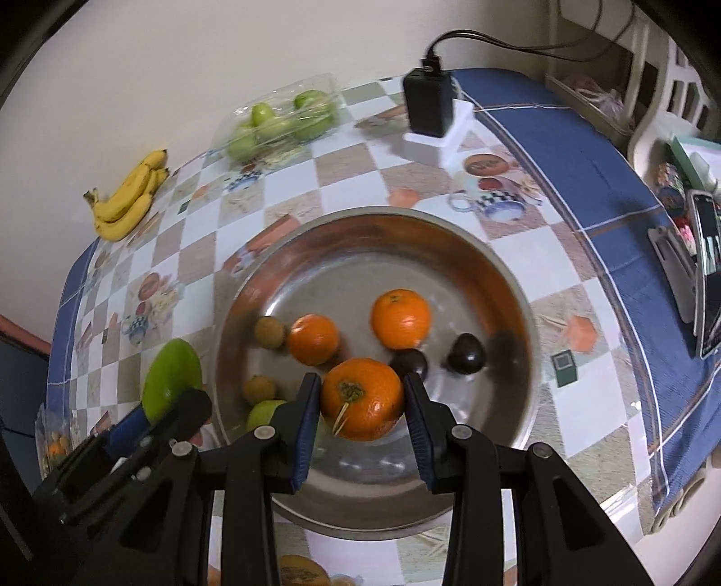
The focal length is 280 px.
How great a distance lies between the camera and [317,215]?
26.3 cm

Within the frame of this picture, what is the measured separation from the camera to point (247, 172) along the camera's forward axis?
327mm

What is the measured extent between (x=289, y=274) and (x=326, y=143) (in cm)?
20.2

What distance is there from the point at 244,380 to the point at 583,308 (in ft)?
0.929

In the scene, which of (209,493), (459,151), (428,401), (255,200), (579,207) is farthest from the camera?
(255,200)

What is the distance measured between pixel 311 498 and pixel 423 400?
127 mm

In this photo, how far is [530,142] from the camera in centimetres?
24.3

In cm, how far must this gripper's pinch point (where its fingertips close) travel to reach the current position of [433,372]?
7.6

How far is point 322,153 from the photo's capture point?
30.2 cm

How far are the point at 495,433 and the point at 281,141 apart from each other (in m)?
0.395

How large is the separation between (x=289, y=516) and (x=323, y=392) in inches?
4.30

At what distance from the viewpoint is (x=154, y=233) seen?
1.122ft

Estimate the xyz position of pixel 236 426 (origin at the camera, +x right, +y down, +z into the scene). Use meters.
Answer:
(-0.092, 0.088, 0.181)

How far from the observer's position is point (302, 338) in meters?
0.184

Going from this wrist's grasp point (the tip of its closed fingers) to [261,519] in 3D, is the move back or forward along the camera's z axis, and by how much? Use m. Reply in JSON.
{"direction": "back", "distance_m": 0.085}

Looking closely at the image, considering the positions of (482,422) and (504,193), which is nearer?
(482,422)

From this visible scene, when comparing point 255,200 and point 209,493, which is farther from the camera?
point 255,200

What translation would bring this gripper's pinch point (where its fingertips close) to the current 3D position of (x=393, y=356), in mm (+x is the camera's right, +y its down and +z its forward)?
(23, -3, 67)

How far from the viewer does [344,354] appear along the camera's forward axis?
0.205 meters

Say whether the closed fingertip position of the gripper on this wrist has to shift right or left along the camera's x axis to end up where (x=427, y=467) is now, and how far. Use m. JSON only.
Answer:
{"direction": "right", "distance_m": 0.019}

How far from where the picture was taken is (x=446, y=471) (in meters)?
0.063

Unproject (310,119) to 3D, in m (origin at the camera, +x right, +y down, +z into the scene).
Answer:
(-0.061, -0.241, 0.285)

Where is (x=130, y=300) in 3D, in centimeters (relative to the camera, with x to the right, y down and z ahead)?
(-33.7, -1.4, 30.4)

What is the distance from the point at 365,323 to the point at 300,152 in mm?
254

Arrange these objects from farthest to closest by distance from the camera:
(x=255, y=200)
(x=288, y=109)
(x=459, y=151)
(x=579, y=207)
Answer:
1. (x=288, y=109)
2. (x=255, y=200)
3. (x=459, y=151)
4. (x=579, y=207)

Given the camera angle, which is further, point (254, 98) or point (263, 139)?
point (254, 98)

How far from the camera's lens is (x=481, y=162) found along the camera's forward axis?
0.806 feet
